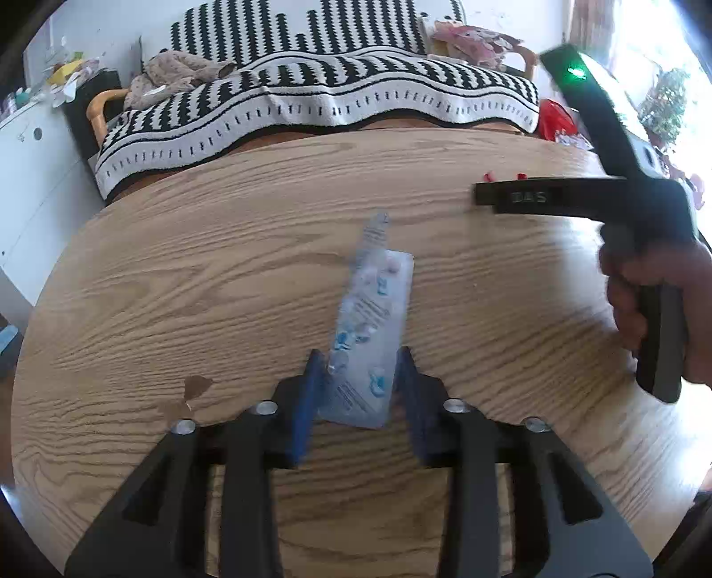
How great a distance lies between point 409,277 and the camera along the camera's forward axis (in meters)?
0.145

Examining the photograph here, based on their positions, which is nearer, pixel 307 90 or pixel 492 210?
pixel 492 210

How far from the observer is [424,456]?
0.064m

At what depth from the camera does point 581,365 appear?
12.2 centimetres

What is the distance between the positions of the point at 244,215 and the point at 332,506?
0.211 meters

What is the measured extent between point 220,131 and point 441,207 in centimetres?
70.7

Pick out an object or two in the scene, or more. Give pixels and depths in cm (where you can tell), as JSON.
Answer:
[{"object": "wooden table", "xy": [178, 276], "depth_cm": 17.1}, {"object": "black-and-white striped blanket", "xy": [321, 89], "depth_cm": 59.8}, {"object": "white cabinet", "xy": [27, 178]}, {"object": "beige clothing", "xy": [178, 71]}]

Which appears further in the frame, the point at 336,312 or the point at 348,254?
the point at 348,254

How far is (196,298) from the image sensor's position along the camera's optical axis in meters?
0.159

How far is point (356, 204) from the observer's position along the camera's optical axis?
20.9 centimetres

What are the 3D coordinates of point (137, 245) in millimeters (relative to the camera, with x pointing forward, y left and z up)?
(196, 209, 42)

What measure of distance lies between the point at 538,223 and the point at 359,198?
6.28 inches

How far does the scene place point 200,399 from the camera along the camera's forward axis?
119mm

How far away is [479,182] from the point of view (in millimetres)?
235

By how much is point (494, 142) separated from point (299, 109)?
559 mm

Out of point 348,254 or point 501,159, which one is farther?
point 501,159

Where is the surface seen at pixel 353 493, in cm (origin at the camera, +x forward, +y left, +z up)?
(9.5, 0.2, -8.9)

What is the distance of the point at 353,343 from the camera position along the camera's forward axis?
4.89 inches
